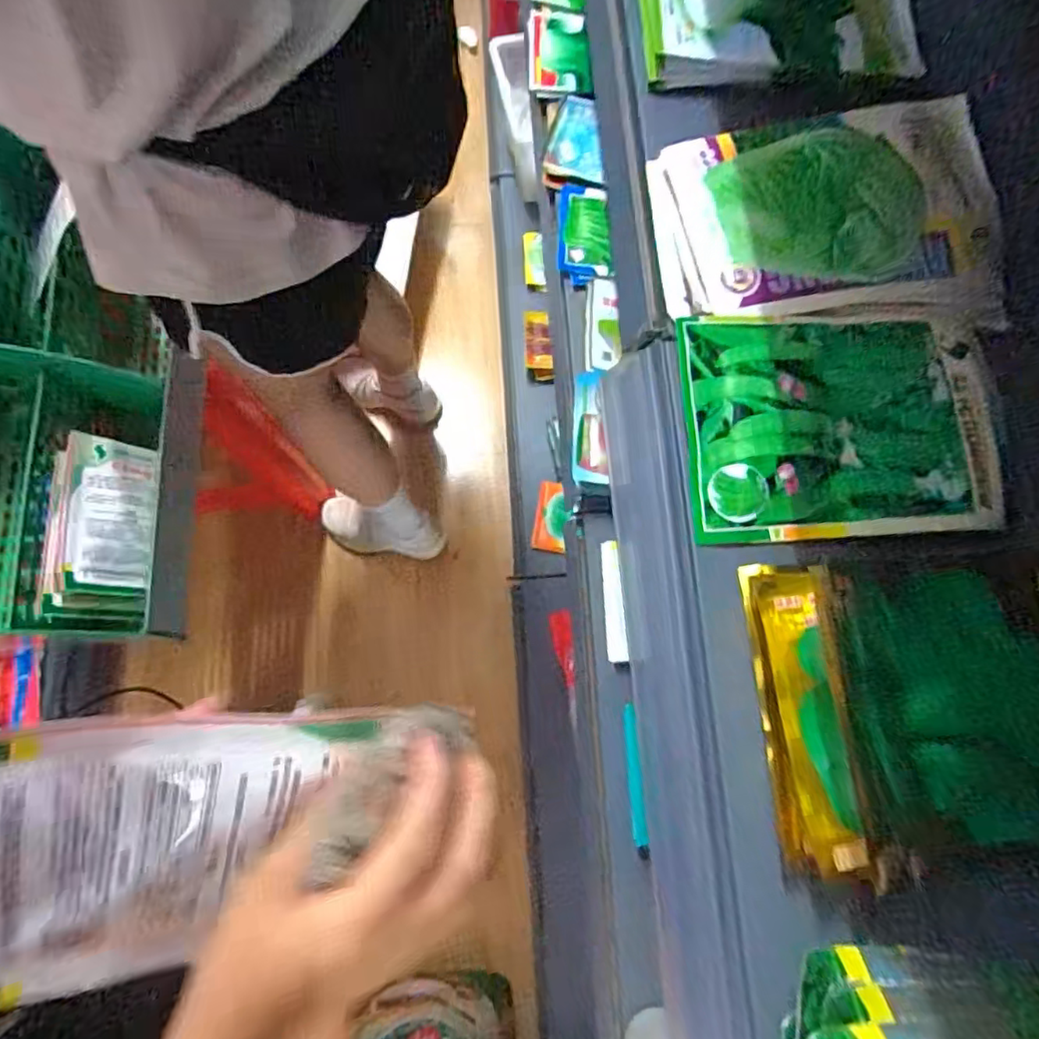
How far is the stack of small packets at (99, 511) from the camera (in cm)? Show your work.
Endpoints: (109, 438), (87, 611)
Real size ≈ 20.2 cm
Size in the image = √((109 − 87)² + (611 − 438)²) = 174 px
Focal length ≈ 610 px
Depth = focal length × real size / size in the image = 610 × 20.2 / 174 = 70.8 cm
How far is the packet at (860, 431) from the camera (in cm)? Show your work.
Endpoints: (686, 433), (996, 433)
Real size ≈ 17.1 cm
Size in the image = 996 − 686 = 310 px
Depth = focal length × real size / size in the image = 610 × 17.1 / 310 = 33.6 cm
